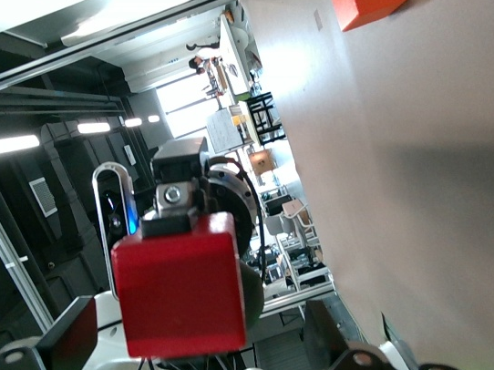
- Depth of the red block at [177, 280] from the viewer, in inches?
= 8.4
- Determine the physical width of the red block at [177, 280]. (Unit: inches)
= 3.0
